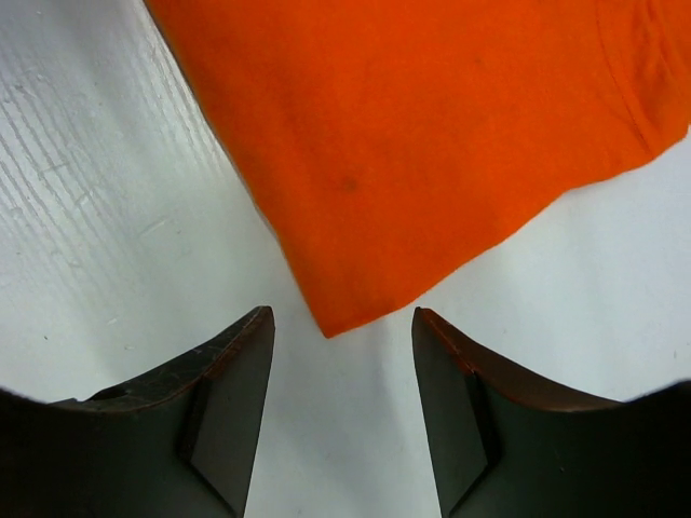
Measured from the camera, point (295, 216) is 17.0 centimeters away.
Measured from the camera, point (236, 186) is 16.6 centimeters away.
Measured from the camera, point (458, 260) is 19.8 centimeters away.
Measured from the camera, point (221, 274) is 17.0 centimeters away.
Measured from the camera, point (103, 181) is 15.2 centimeters away.
